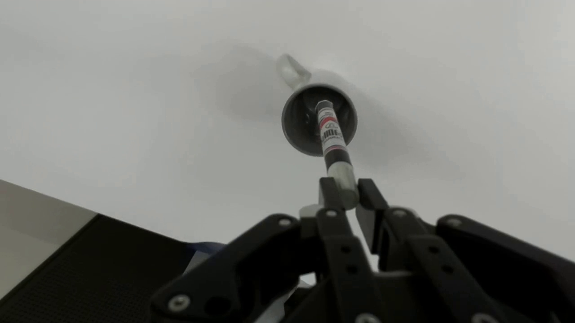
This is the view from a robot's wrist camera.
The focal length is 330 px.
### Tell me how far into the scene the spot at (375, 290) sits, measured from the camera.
approx. 8 cm

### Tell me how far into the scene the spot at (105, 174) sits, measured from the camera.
approx. 59 cm

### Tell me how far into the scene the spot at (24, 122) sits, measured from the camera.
approx. 56 cm

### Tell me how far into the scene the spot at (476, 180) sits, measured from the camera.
approx. 50 cm

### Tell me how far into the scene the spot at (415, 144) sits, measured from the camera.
approx. 49 cm

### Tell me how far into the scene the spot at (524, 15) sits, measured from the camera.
approx. 40 cm

